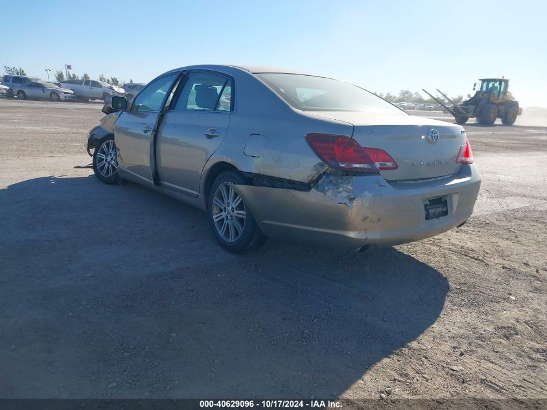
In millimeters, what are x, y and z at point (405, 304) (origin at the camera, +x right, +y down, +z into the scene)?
(985, 746, 3325)

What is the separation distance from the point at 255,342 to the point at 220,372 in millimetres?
362

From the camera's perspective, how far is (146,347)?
103 inches

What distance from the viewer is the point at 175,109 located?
486 cm

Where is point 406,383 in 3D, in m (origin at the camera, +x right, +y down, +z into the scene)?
(0.73, 0.98, 2.43)

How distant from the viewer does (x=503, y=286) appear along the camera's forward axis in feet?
12.1

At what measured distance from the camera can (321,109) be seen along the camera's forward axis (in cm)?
367

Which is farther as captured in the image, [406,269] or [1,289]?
[406,269]

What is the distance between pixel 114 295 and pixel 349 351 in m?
1.69

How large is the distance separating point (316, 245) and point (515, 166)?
911 cm

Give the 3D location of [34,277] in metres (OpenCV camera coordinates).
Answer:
(-1.82, 0.55, 3.39)

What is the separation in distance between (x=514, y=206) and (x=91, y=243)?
564 cm

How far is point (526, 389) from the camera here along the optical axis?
2.43 meters

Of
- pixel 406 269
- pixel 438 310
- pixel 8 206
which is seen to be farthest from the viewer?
pixel 8 206

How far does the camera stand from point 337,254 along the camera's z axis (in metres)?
4.18

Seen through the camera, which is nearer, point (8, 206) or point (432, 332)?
point (432, 332)

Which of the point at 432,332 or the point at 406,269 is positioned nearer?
the point at 432,332

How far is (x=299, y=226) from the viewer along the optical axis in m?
3.44

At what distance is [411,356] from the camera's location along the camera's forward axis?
2.68 meters

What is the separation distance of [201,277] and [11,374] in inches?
59.5

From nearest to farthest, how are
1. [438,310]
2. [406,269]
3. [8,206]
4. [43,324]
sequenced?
[43,324] < [438,310] < [406,269] < [8,206]

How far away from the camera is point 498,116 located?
32.2 meters

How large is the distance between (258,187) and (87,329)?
163 cm
